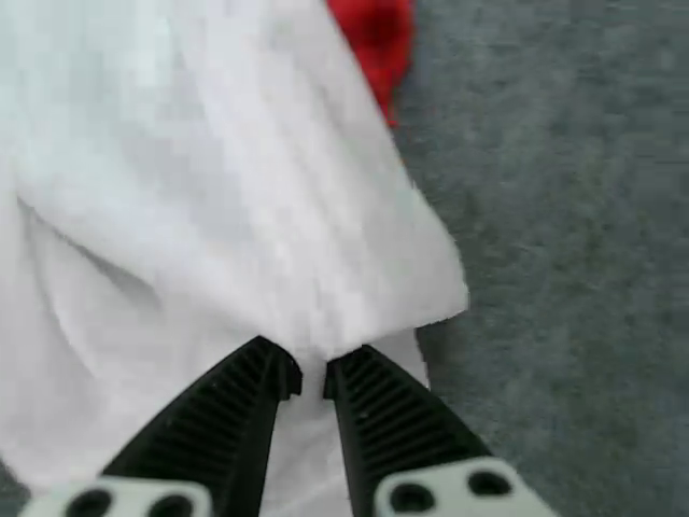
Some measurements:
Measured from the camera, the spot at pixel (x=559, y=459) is 231 millimeters away.
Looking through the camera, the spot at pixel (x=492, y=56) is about 222 millimeters away.
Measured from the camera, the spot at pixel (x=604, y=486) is 232 millimeters away.
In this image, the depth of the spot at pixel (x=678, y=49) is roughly 223 millimeters.
